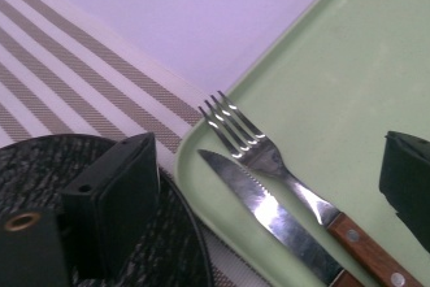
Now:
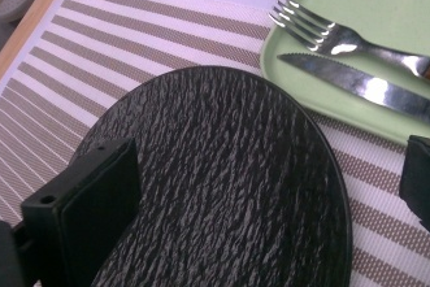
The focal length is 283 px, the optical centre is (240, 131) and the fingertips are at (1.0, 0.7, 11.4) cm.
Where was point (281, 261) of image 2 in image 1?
out of view
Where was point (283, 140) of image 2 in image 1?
[170, 259]
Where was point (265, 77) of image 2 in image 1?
[176, 172]
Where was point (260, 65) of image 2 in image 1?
[177, 152]
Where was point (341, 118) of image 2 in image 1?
[236, 250]
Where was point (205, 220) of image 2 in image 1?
out of view
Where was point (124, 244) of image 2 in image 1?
out of view
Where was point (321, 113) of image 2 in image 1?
[216, 234]
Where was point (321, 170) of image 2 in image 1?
out of view
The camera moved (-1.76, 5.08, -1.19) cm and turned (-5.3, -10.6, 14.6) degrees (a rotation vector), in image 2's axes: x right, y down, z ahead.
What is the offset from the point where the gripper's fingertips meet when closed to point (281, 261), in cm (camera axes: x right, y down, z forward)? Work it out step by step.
In image 1: out of view, so can't triangulate
Depth by eye ~ 14.8 cm
Right of the camera = (x - centre x) * depth / focal length = (281 - 240) * 14.8 / 283 = 2.1 cm
Down from the camera = (y - centre y) * depth / focal length = (261 - 131) * 14.8 / 283 = 6.8 cm
Offset = (right, down, depth) - fingertips = (2.1, 6.8, 14.8) - (1.0, 0.7, 11.4) = (1.1, 6.1, 3.4) cm
Would the fingertips close on that exact spot? no
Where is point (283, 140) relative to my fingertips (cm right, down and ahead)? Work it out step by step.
In image 1: (170, 259)
Lens distortion: small
Without the rotation = (170, 259) rotated by (5.3, 10.6, -14.6) degrees = (254, 233)
Shift in y = 233 - 140 = 93 px
Pixels from centre = 233 - 131 = 102 px
Depth = (focal length * move down - pixels from centre * move ahead) / shift = (283 * 5.08 - 102 * (-1.19)) / 93 = (1437.64 - (-121.38)) / 93 = 1559.02 / 93 = 16.8 cm
Right of the camera = (x - centre x) * depth / focal length = (283 - 240) * 16.8 / 283 = 2.6 cm
Down from the camera = (y - centre y) * depth / focal length = (140 - 131) * 16.8 / 283 = 0.5 cm
Offset = (right, down, depth) - fingertips = (2.6, 0.5, 16.8) - (1.0, 0.7, 11.4) = (1.6, -0.2, 5.4) cm
Would the fingertips close on that exact spot? no
